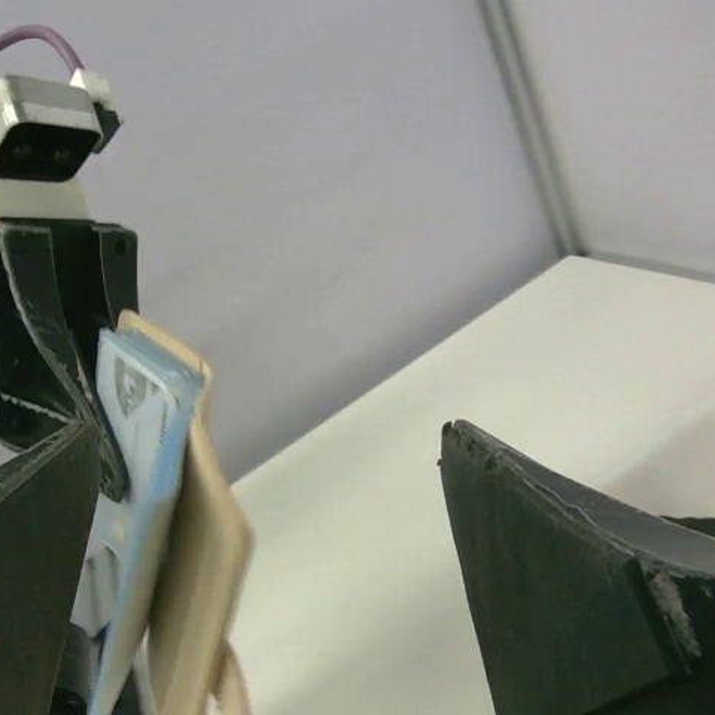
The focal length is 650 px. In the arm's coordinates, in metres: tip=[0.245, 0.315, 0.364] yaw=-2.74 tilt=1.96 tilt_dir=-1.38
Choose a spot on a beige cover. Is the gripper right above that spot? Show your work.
Beige cover: pixel (192, 666)
Spot straight below the gripper: below the picture
Error right in the picture ≈ -0.053 m
Error up in the picture ≈ -0.002 m
Picture right, in the arm's axes = (cos(yaw), sin(yaw)) = (cos(-2.74), sin(-2.74)) = (-0.920, -0.391)
Picture up, in the arm's axes = (-sin(yaw), cos(yaw)) = (0.391, -0.920)
Move = error right × picture right + error up × picture up = -0.053 × (-0.920, -0.391) + (-0.002) × (0.391, -0.920) = (0.048, 0.023) m
Goal = tip + move = (0.245, 0.315) + (0.048, 0.023) = (0.293, 0.338) m
Distance to move = √(0.048² + 0.023²) = 0.053 m
Lined up (within 0.02 m)? 0.053 ≥ 0.02, so no
